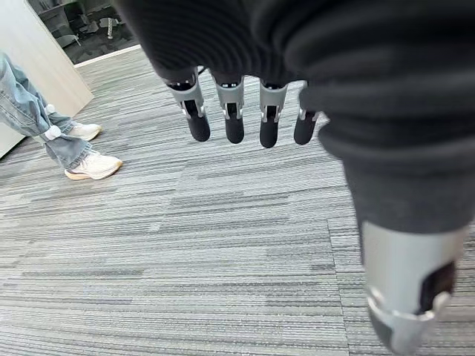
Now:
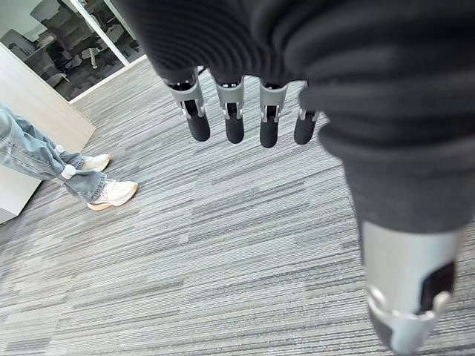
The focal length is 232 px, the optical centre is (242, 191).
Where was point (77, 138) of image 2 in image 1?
[73, 102]
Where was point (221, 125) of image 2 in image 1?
[220, 123]
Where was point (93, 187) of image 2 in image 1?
[75, 154]
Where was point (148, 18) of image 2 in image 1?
on the gripper
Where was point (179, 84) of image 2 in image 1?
on the gripper
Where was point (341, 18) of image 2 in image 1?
on the gripper
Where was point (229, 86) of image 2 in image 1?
on the gripper
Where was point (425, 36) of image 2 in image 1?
on the gripper
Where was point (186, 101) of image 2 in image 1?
on the gripper
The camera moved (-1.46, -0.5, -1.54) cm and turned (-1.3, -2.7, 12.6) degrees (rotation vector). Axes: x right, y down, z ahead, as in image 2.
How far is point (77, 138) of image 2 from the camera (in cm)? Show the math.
In image 1: (73, 102)
Lens distortion: small
With the camera's turn undone = (73, 102) rotated by (1.3, 2.7, -12.6) degrees = (73, 136)
Shift in x = 73 - 77 = -4 px, too small to triangulate
Depth ~ 123.4 cm
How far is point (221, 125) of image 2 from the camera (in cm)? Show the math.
In image 1: (220, 123)
Lens distortion: small
With the camera's turn undone = (220, 123) rotated by (1.3, 2.7, -12.6) degrees = (216, 123)
Shift in x = 216 - 221 = -5 px, too small to triangulate
Depth ~ 81.7 cm
